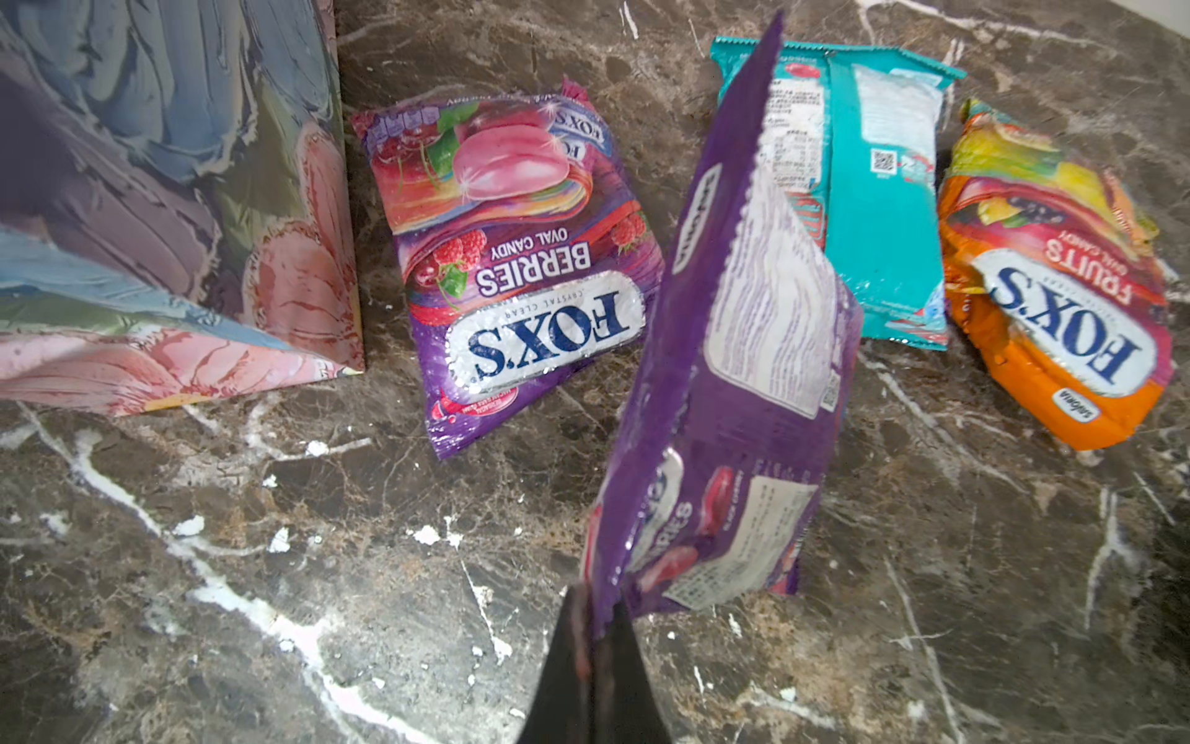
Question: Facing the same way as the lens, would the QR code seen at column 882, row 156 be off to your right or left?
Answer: right

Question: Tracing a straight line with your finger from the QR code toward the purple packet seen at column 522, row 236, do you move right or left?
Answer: left

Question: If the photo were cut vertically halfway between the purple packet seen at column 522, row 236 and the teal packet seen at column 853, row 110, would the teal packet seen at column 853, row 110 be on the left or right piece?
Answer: right

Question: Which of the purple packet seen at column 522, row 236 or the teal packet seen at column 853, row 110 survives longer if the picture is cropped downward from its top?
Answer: the purple packet

